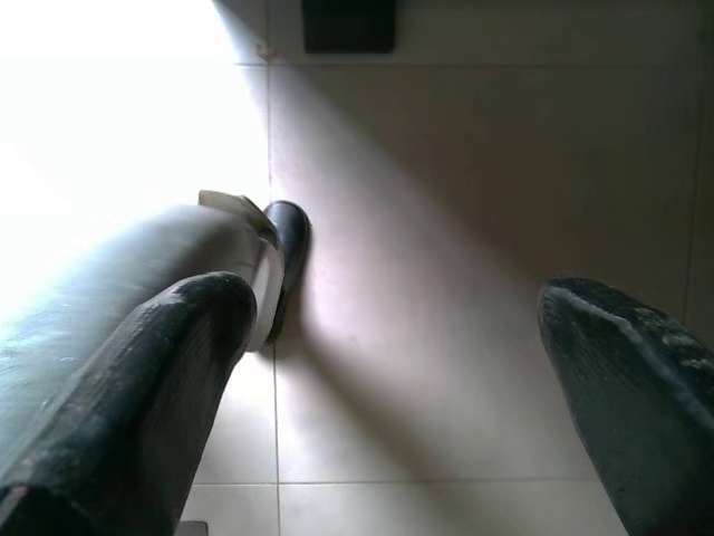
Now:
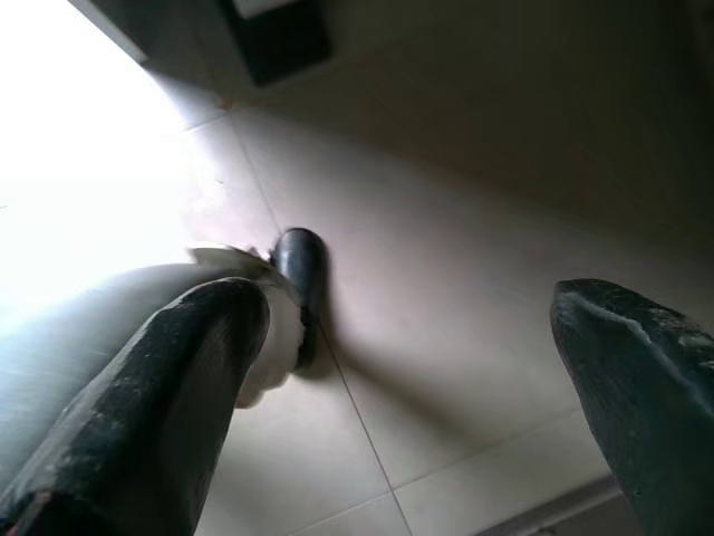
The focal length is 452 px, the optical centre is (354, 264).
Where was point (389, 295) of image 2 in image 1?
[351, 301]
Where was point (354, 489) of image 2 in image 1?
[245, 468]
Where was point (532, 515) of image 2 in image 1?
out of view
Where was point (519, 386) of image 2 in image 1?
[436, 433]
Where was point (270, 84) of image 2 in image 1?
[319, 56]
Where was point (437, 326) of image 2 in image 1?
[384, 348]
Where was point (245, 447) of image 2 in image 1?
hidden
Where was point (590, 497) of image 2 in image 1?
out of view
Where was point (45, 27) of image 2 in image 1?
out of view
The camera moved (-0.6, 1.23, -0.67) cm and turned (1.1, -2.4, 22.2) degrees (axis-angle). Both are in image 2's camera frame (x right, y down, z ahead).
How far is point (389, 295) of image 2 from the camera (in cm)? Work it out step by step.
Same point in image 1: (351, 301)
Lens distortion: small
With the camera's turn undone = (351, 301) rotated by (-1.1, 2.4, -22.2) degrees = (385, 304)
Disparity in y = 304 - 295 = 9 px, too small to triangulate
Estimated depth ≈ 62.9 cm
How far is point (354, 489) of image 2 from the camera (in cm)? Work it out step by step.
Same point in image 1: (245, 468)
Lens distortion: small
With the camera's turn undone = (245, 468) rotated by (-1.1, 2.4, -22.2) degrees = (350, 500)
Disparity in y = 500 - 489 = 11 px
Pixels from centre = 500 - 264 = 236 px
Depth = (focal length · move down - pixels from centre · move ahead) / disparity = (452 · 1.23 - 236 · (-0.67)) / 11 = (555.96 - (-158.12)) / 11 = 714.08 / 11 = 64.9 cm
